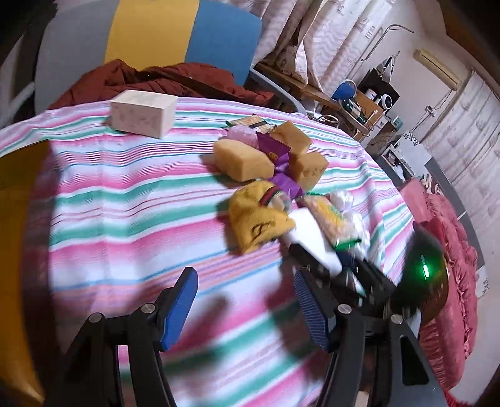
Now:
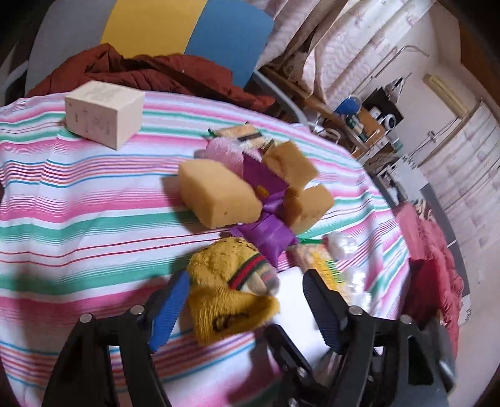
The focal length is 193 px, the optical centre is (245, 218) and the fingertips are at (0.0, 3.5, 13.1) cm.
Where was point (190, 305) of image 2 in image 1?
[233, 226]
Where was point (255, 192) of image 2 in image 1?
[268, 157]
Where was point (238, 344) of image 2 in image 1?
[270, 259]
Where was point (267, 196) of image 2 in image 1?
[277, 159]
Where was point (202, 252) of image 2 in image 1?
[239, 190]
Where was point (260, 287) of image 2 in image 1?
[280, 205]
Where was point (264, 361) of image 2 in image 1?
[290, 276]
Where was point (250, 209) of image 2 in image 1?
[266, 165]
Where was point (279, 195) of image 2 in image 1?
[285, 157]
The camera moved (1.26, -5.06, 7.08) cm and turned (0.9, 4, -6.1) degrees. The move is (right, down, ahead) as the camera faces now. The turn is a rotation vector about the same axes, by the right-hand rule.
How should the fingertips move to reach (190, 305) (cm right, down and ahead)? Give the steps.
Match in image 1: (233, 226)
Lens distortion: too large to triangulate
Depth by eye ≈ 11.4 cm
Right of the camera ≈ -3.6 cm
Down from the camera ≈ 5.7 cm
From the fingertips = (right, down, depth) - fingertips = (-3.6, 5.7, 11.4) - (0.0, 3.5, 13.1) = (-3.6, 2.2, -1.7) cm
If I closed now, would that point be between the fingertips? maybe
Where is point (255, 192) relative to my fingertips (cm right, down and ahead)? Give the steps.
Match in image 1: (268, 157)
Lens distortion: too large to triangulate
Depth by eye ≈ 17.6 cm
Right of the camera = (x - centre x) * depth / focal length = (255 - 245) * 17.6 / 193 = 0.9 cm
Down from the camera = (y - centre y) * depth / focal length = (192 - 218) * 17.6 / 193 = -2.4 cm
From the fingertips = (right, down, depth) - fingertips = (0.9, -2.4, 17.6) - (0.0, 3.5, 13.1) = (0.9, -5.9, 4.5) cm
If I closed now, would that point be between the fingertips? no
